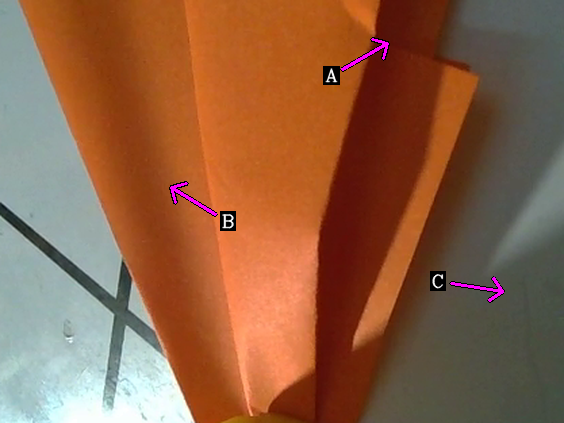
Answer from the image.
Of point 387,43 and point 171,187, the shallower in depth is point 387,43.
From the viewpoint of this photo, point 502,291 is 6.4 cm away.
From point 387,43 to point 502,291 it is 3.2 cm.
